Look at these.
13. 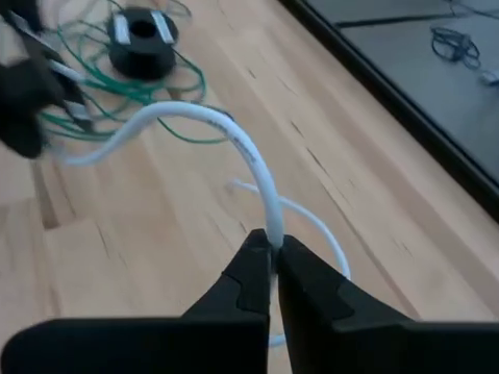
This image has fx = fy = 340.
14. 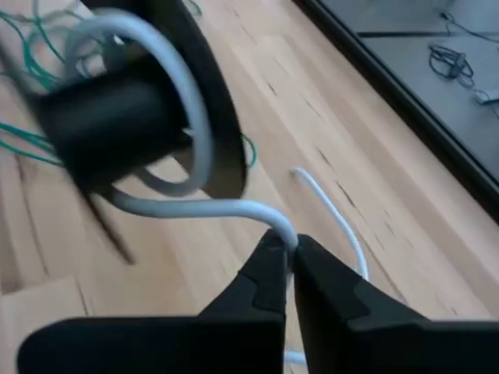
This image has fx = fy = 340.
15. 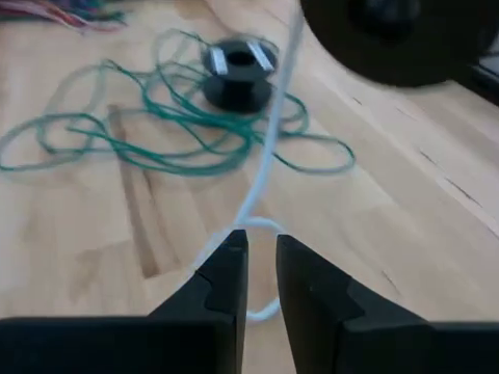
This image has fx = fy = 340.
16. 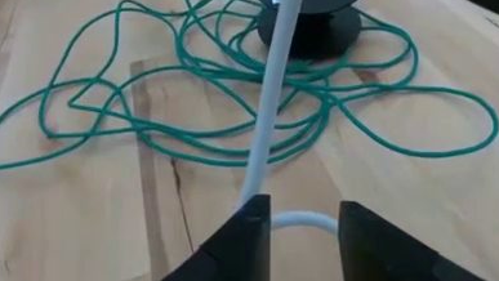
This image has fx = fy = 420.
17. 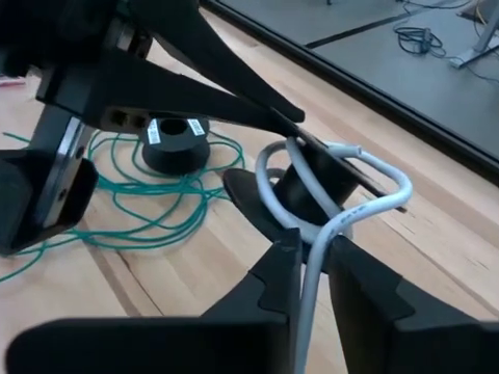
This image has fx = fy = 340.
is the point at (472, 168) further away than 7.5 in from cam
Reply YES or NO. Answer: YES.
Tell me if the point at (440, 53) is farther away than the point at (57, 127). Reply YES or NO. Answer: YES.
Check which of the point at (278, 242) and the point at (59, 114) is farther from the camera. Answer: The point at (59, 114).
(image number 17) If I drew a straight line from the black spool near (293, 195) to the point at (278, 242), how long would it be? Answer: 1.5 in.
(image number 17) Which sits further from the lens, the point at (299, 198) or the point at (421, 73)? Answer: The point at (421, 73).
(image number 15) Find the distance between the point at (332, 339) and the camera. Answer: 2.5 in.
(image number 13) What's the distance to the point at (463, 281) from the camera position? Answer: 10.6 in.
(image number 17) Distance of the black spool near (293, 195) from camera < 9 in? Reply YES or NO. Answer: YES.
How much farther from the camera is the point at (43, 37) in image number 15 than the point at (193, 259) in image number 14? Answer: 8.6 in.
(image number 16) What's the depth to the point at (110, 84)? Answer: 10.9 in.
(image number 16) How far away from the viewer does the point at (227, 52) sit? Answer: 10.8 in.
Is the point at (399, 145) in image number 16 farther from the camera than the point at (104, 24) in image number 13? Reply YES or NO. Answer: NO.
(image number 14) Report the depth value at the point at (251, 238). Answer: 8.8 in.
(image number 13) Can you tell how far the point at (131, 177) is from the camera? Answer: 10.5 in.
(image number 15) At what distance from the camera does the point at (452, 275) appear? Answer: 7.9 in.
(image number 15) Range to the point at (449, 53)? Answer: 4.1 in.
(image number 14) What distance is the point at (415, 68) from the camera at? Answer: 82.5 in.
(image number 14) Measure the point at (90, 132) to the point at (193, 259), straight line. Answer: 5.4 in.
